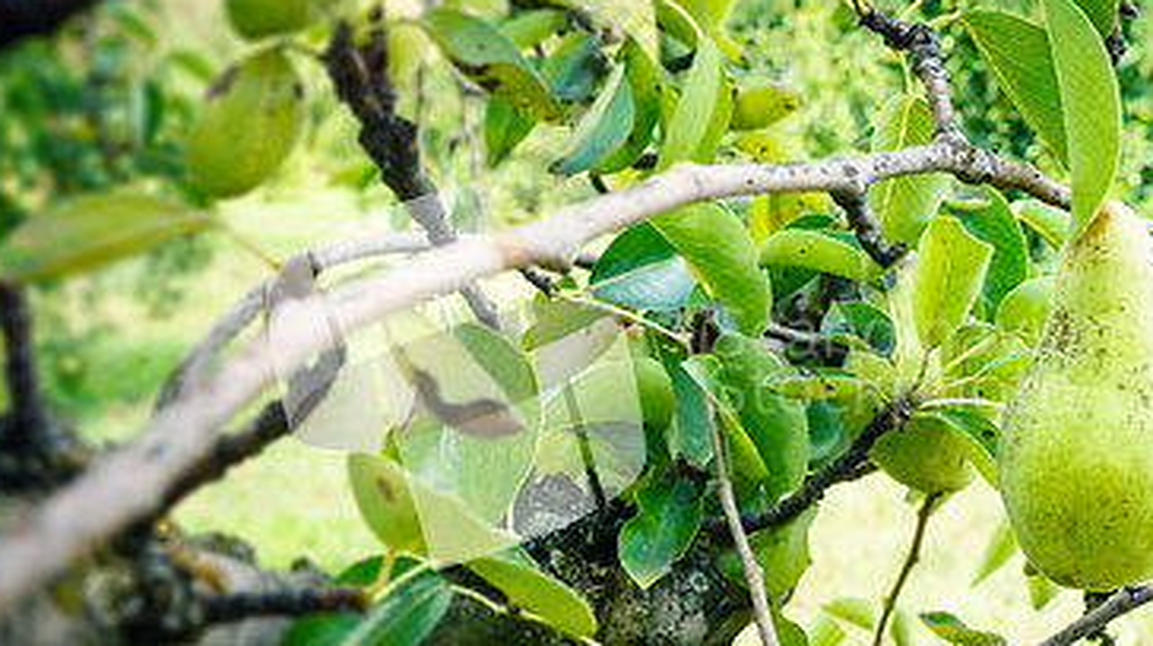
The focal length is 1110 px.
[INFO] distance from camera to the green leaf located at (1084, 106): 0.257 meters
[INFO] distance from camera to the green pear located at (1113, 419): 0.303 meters
